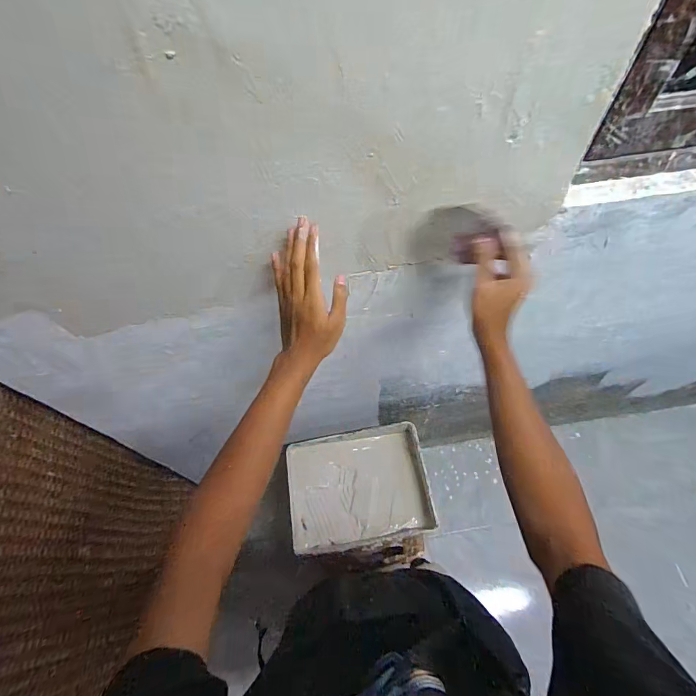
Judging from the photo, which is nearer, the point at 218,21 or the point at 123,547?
the point at 218,21

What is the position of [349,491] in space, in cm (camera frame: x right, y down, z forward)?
(0.3, 37.2, 102.5)

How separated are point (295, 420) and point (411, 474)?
33.9 cm

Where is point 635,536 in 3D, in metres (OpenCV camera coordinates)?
(1.033, 0.679, 1.422)

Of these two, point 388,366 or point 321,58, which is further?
point 388,366

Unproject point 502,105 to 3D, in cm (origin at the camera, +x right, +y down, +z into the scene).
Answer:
(15.4, -24.2, 39.4)

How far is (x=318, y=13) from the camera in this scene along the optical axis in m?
0.311

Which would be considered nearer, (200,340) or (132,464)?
(200,340)

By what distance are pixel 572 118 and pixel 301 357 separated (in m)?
0.392

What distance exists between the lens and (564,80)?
38.1 centimetres

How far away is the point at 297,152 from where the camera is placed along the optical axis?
0.406m

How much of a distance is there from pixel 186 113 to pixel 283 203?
129 millimetres

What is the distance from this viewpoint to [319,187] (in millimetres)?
446

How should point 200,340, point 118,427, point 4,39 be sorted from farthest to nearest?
point 118,427, point 200,340, point 4,39

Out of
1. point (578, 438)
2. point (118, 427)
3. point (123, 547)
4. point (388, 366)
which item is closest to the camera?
point (388, 366)

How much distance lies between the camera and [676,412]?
163.1cm

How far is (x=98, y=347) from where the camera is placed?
65.1cm

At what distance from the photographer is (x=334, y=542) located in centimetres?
96.9

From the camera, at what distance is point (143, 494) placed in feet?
3.958

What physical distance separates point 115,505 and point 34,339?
708 mm

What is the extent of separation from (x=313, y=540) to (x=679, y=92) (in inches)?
40.74

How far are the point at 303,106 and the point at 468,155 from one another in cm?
18.7

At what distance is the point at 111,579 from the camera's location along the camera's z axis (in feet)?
3.351
